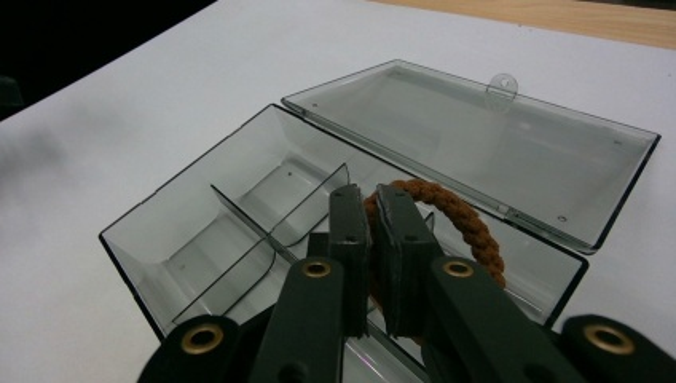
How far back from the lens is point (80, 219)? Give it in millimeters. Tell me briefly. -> 255 millimeters from the camera.
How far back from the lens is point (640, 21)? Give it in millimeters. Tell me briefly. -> 291 millimeters from the camera.
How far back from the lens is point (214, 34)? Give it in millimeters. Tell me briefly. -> 420 millimeters from the camera.
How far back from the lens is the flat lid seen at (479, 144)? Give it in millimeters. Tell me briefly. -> 217 millimeters from the camera.
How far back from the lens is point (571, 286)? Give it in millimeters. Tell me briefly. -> 113 millimeters from the camera.
